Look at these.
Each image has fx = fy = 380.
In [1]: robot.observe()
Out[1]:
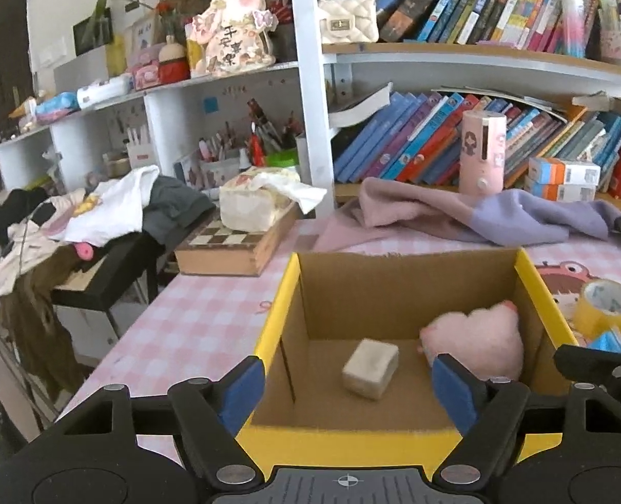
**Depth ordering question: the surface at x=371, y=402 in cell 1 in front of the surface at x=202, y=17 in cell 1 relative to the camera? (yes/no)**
Yes

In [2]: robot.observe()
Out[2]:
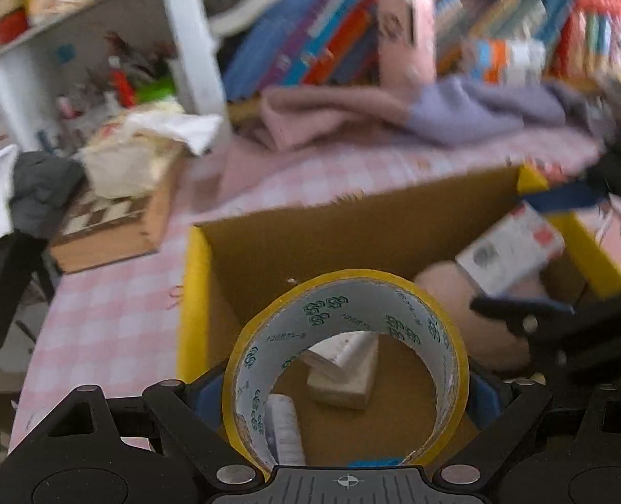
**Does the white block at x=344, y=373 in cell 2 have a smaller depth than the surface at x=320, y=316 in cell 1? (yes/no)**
Yes

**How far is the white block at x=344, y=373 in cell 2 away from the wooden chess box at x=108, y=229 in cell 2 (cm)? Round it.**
31

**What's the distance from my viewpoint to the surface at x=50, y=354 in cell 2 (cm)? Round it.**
33

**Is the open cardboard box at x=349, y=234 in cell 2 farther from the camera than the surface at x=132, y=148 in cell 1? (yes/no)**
No

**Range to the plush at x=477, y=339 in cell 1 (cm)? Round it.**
31

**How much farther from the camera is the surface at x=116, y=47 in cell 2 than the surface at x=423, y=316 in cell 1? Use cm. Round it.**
20

